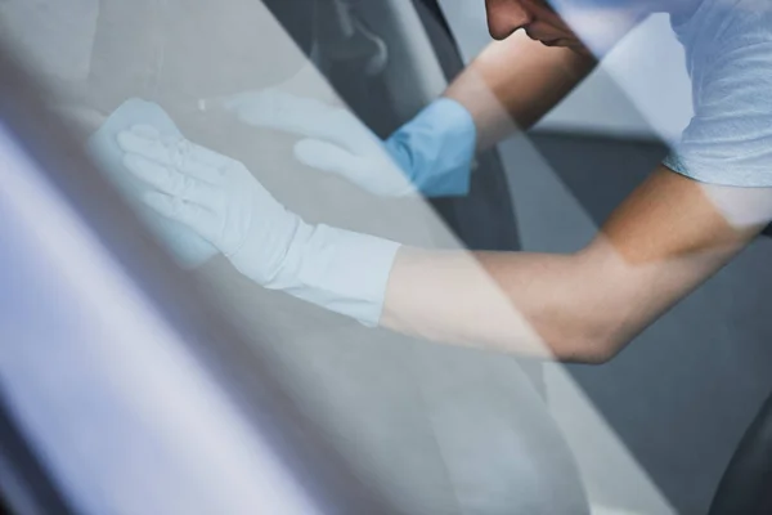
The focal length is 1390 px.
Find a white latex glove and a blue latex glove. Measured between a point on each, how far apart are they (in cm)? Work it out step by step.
White latex glove: pixel (260, 225), depth: about 124.7 cm
Blue latex glove: pixel (362, 152), depth: about 135.6 cm
Offset in the image plane: about 11.6 cm
Depth offset = 135.6 - 124.7 = 10.9 cm
Straight-line distance = sqrt(offset in the image plane^2 + depth offset^2) = sqrt(11.6^2 + 10.9^2) = 15.9 cm
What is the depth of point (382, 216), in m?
1.277
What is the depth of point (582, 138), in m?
1.549
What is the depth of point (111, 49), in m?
1.234
